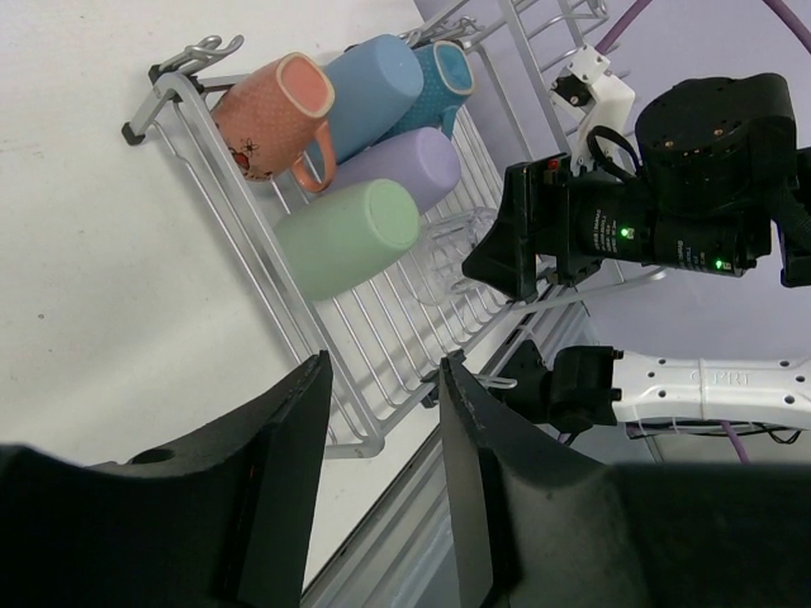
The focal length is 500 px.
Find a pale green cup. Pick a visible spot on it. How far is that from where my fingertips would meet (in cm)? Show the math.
Where the fingertips would meet: at (384, 366), depth ≈ 14.9 cm
Pale green cup: at (342, 240), depth ≈ 33.8 cm
Forward = object depth - fingertip depth = 33.8 - 14.9 = 18.9 cm
Right of the fingertips ≈ -3.6 cm
Down from the fingertips ≈ -6.3 cm
Distance = √(forward² + right² + down²) = √(18.9² + (-3.6)² + (-6.3)²) = 20.2 cm
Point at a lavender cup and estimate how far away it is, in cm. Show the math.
Pixel: (418, 158)
Edge pixels: (357, 154), (460, 178)
Apparent size = √((460 - 357)² + (178 - 154)²) = 106 px
Real size ≈ 8.8 cm
Distance = focal length · real size / apparent size = 500 · 8.8 / 106 = 41.5 cm
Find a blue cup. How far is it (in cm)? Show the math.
Pixel: (375, 79)
Edge pixels: (341, 56), (389, 128)
Apparent size = √((389 - 341)² + (128 - 56)²) = 87 px
Real size ≈ 6.5 cm
Distance = focal length · real size / apparent size = 500 · 6.5 / 87 = 37.4 cm
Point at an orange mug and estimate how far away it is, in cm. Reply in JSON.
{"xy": [271, 113], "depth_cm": 33.2}
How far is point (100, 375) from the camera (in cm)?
33.3
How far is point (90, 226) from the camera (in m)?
0.347
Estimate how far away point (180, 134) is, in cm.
40.8
